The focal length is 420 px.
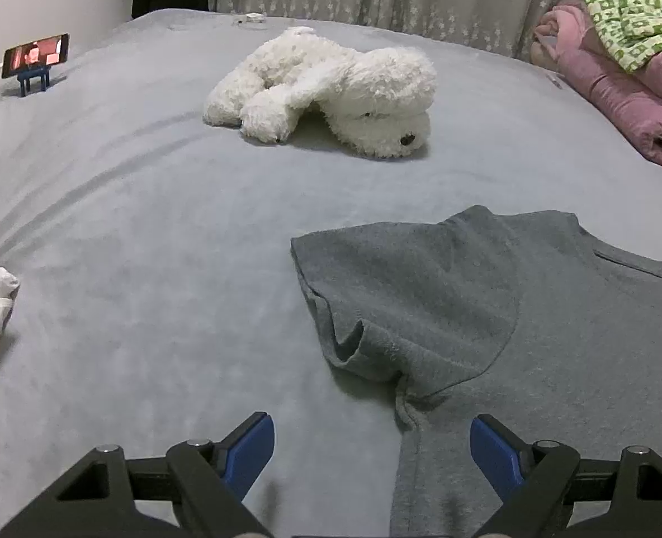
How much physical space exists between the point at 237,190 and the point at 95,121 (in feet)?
1.01

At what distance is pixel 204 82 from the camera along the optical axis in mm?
608

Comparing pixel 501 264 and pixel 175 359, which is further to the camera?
pixel 501 264

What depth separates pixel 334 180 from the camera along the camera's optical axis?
1.273ft

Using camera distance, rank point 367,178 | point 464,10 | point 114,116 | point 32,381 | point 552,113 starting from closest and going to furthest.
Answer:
point 32,381 → point 367,178 → point 114,116 → point 552,113 → point 464,10

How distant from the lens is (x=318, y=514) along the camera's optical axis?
0.17m

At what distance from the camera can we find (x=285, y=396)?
0.21 m

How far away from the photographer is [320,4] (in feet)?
6.46

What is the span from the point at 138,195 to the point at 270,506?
0.29 meters

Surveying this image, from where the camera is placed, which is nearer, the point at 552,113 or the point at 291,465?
the point at 291,465

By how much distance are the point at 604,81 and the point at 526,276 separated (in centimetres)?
87.4

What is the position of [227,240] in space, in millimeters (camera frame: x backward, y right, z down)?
(-308, -78, -23)

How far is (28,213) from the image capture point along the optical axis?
0.32 m

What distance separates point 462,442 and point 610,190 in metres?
0.47

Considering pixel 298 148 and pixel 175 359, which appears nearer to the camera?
pixel 175 359

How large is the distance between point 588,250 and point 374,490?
0.30m

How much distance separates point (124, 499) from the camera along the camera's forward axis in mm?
65

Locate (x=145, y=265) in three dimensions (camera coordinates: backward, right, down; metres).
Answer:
(-0.280, -0.133, -0.005)

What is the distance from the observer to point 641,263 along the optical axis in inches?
13.76

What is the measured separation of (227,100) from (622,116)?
825 millimetres

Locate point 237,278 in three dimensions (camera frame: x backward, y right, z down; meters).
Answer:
(-0.278, -0.063, 0.005)

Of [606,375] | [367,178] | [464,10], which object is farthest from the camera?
[464,10]

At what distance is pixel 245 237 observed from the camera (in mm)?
312
